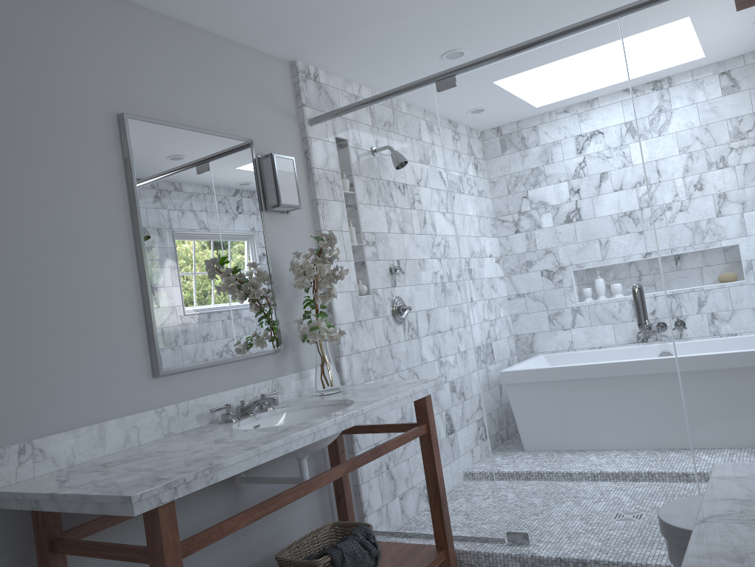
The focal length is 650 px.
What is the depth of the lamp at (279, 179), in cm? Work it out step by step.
Opposite edges: (275, 153), (283, 212)
Physical span ~ 28.0 cm
Span in the image = sqrt((283 - 275)**2 + (212 - 153)**2) = 60 px
Depth = focal length * physical span / span in the image = 650 * 28.0 / 60 = 303.3 cm
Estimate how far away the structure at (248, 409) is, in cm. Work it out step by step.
Opposite edges: (213, 417), (278, 400)
Physical span ~ 27.0 cm
Span in the image = sqrt((278 - 213)**2 + (417 - 400)**2) = 67 px
Depth = focal length * physical span / span in the image = 650 * 27.0 / 67 = 261.9 cm
